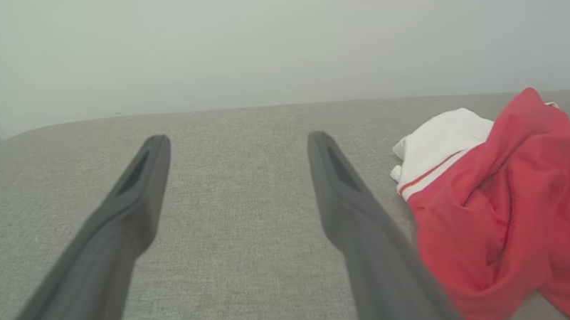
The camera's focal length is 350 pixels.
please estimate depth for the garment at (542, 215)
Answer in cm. 21.9cm.
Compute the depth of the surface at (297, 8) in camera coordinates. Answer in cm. 59.2cm.
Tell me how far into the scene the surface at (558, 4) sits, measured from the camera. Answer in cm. 62.4cm.
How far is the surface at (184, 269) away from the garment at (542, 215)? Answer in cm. 23.4cm.
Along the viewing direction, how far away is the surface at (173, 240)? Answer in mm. 282mm.
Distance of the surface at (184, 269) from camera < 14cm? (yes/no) No.
